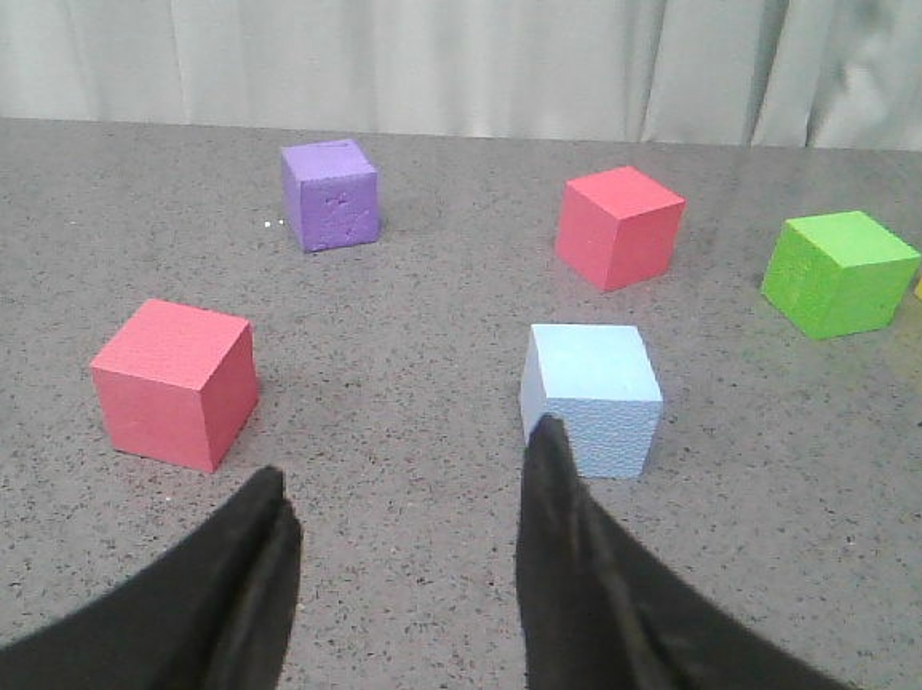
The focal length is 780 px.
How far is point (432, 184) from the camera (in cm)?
69.2
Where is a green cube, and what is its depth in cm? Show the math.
Pixel: (839, 275)
Edges: (805, 334), (867, 215)
Span in the image = sqrt((867 - 805)^2 + (334 - 215)^2) = 134 px
Real span ≈ 9.4 cm
Depth = focal length * real span / span in the image = 780 * 9.4 / 134 = 54.7 cm
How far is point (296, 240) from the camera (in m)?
0.609
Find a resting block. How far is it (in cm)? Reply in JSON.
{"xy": [174, 379], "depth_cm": 38.8}
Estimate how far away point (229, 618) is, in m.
0.086
